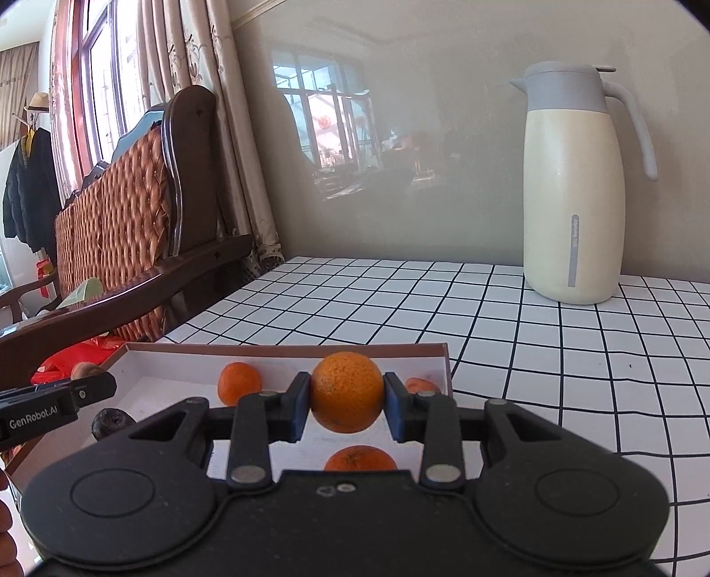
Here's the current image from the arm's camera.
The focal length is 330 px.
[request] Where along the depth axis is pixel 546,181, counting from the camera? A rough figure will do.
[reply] approx. 288 millimeters
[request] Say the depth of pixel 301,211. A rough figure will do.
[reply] approx. 641 millimeters
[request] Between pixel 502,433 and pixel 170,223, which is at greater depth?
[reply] pixel 170,223
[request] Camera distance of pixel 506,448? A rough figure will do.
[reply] approx. 63 millimeters
